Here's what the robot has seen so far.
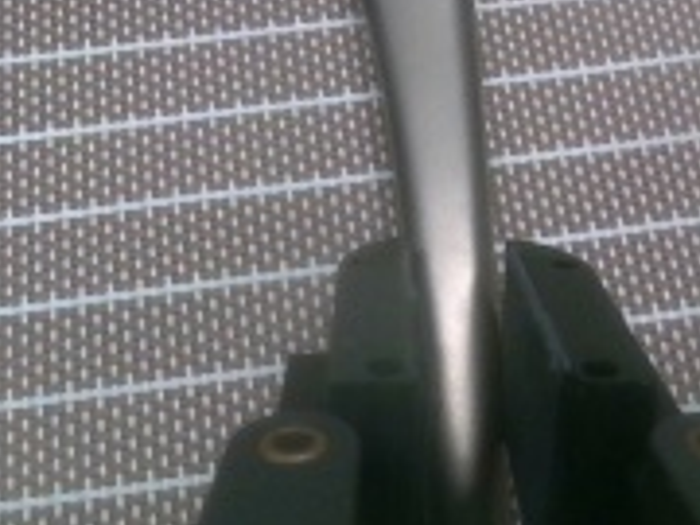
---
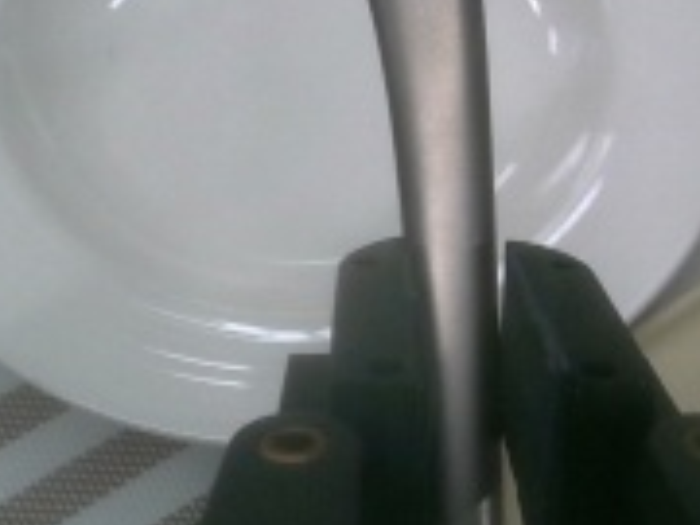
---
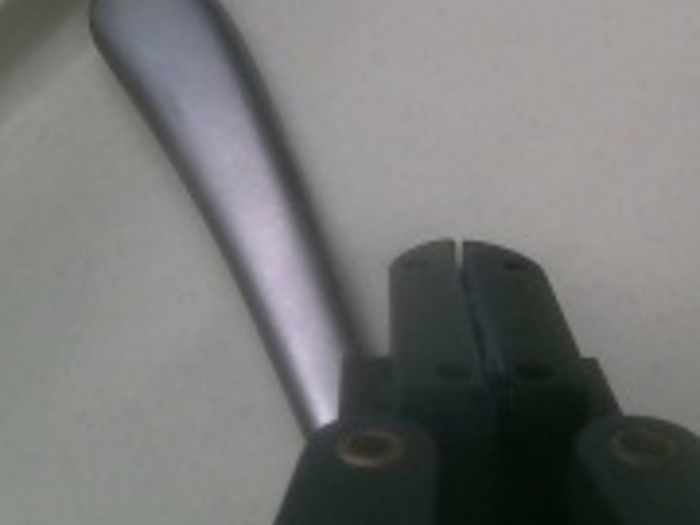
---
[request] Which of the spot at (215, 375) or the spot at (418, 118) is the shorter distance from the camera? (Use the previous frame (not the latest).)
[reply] spot at (418, 118)
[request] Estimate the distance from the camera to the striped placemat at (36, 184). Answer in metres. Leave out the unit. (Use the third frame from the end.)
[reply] 0.120
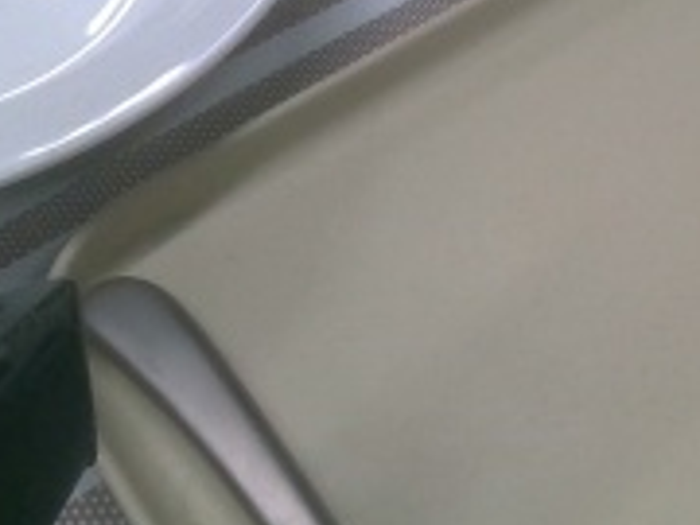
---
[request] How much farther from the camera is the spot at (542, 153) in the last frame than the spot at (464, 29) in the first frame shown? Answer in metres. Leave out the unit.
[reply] 0.099
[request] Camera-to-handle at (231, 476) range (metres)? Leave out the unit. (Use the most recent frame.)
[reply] 0.160
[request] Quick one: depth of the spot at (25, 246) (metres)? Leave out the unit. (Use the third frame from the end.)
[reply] 0.184
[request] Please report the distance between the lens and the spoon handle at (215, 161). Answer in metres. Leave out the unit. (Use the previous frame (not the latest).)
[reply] 0.115
